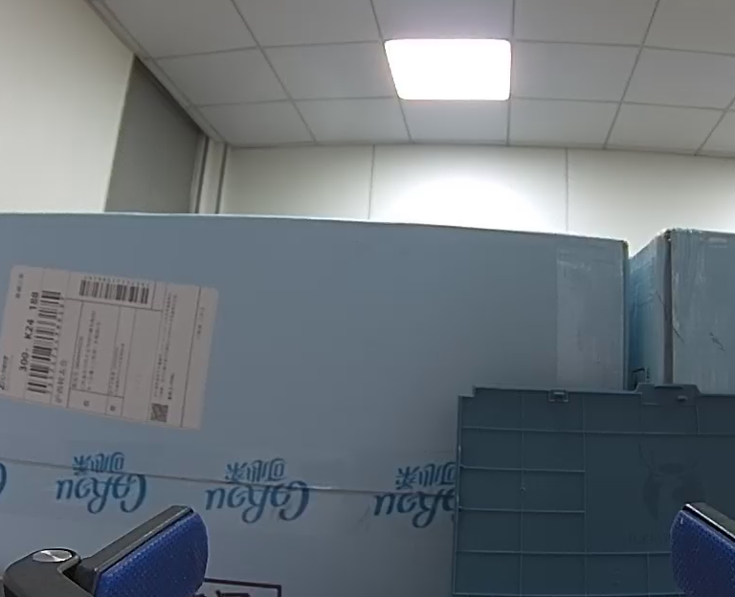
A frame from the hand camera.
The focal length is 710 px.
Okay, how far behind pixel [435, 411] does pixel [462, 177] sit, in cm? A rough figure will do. 392
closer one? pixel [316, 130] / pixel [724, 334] pixel [724, 334]
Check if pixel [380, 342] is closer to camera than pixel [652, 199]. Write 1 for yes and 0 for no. 1
